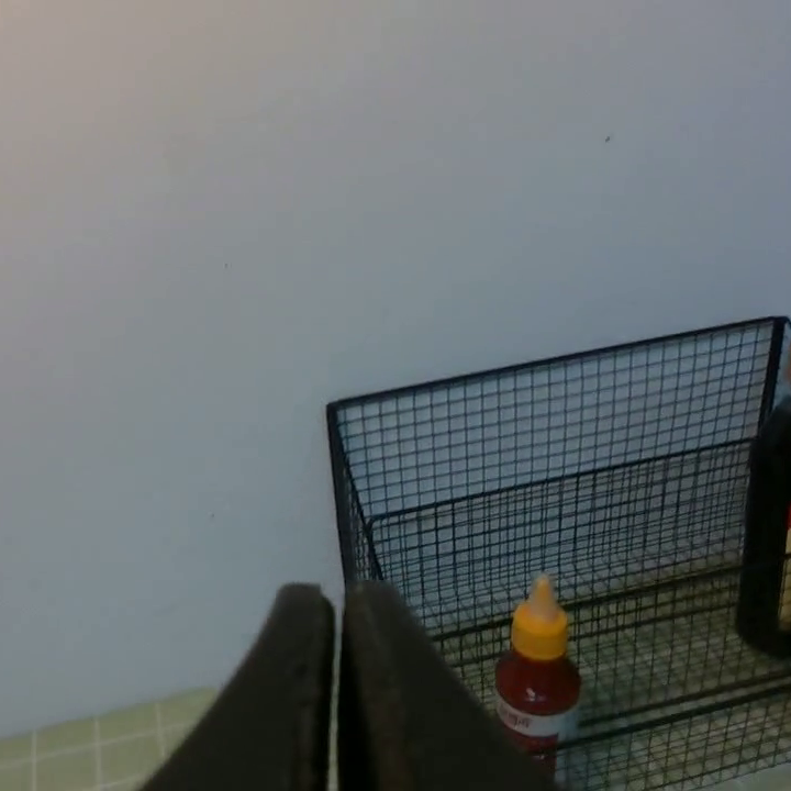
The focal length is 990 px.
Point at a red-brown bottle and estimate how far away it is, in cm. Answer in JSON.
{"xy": [537, 677], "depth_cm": 62.7}
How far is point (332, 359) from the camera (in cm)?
67.6
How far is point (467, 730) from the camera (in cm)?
8.2
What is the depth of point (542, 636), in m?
0.616
